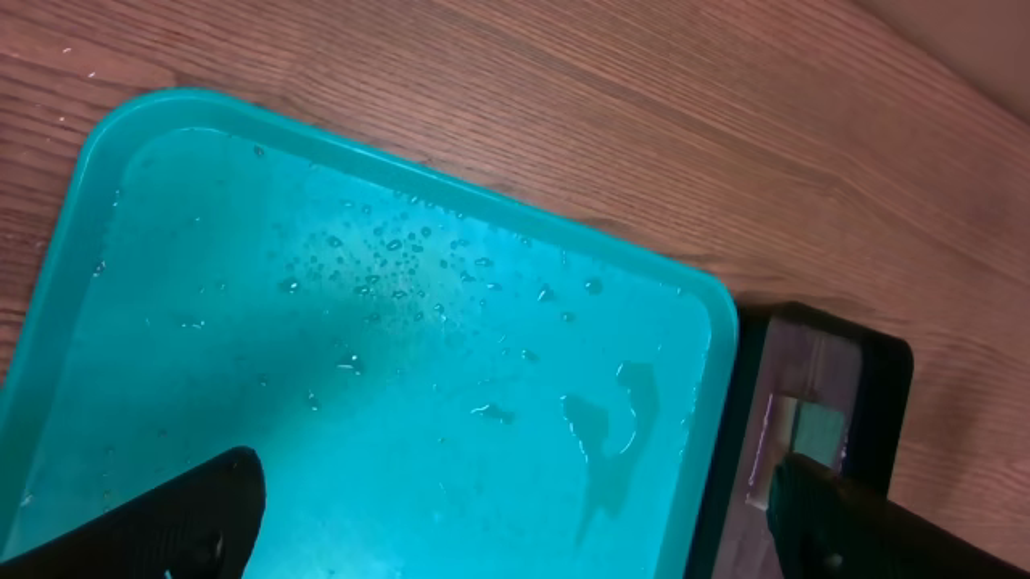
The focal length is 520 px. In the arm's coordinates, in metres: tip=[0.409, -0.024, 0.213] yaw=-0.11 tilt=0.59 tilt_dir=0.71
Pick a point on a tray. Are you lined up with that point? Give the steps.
Tray: pixel (309, 304)
Going straight down, the gripper lands at: (352, 336)
Error right in the image ≈ -0.022 m
Error up in the image ≈ 0.019 m
Image right, in the arm's axes = (cos(yaw), sin(yaw)) = (cos(-0.11), sin(-0.11)) = (0.994, -0.110)
Image up, in the arm's axes = (-sin(yaw), cos(yaw)) = (0.110, 0.994)
Move = error right × image right + error up × image up = -0.022 × (0.994, -0.110) + 0.019 × (0.110, 0.994) = (-0.020, 0.021) m
Target = tip + move = (0.409, -0.024) + (-0.020, 0.021) = (0.389, -0.003) m
Length of the move = √((-0.020)² + 0.021²) = 0.029 m
Lined up (within 0.02 m)? 0.029 ≥ 0.02, so no
